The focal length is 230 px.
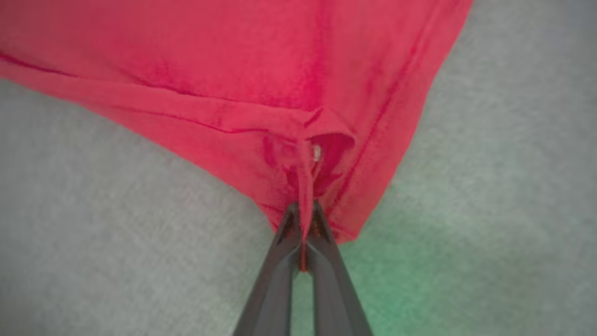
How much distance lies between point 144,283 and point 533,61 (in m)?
0.238

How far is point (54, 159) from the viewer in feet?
0.379

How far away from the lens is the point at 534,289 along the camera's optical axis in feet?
0.345

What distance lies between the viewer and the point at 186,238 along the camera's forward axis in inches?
4.30

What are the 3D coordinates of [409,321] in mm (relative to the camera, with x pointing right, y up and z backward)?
(51, -71, -104)

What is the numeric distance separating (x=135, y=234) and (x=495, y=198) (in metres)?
0.176

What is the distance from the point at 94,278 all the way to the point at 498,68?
23.7 centimetres

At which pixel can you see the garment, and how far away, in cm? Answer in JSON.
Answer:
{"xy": [233, 71], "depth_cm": 11.2}

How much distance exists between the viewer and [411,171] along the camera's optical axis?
0.111 meters

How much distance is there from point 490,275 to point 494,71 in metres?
0.105

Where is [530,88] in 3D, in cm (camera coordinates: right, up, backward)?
(12.7, 4.3, -12.0)

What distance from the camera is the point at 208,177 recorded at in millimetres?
111

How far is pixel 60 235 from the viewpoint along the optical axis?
0.371 feet

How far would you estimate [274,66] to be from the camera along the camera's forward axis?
11.2cm

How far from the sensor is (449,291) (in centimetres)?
10.5
